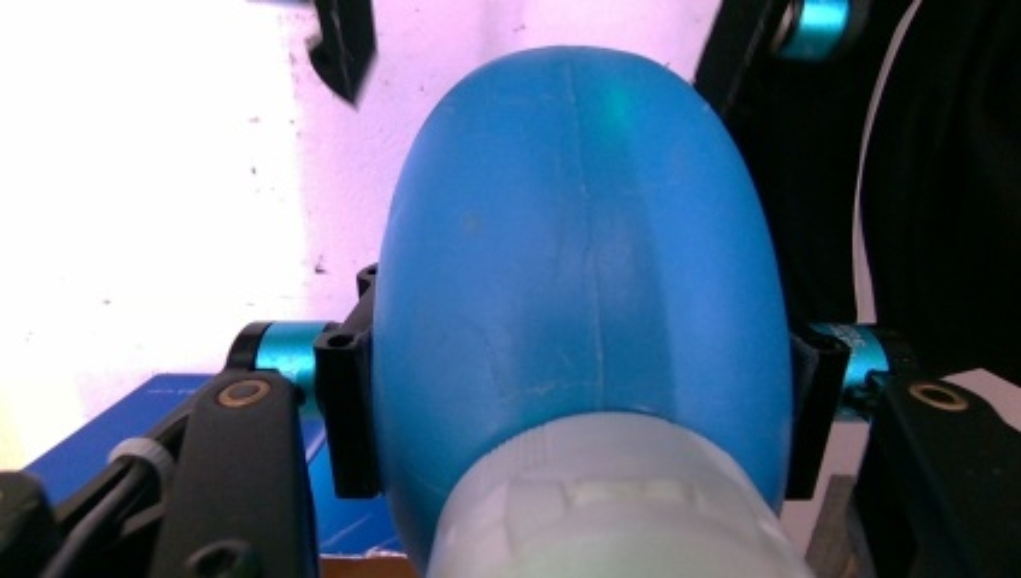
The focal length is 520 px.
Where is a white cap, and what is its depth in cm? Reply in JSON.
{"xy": [608, 497], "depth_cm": 5.4}
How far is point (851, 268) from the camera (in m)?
0.39
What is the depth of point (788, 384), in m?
0.08
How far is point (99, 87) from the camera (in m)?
0.32
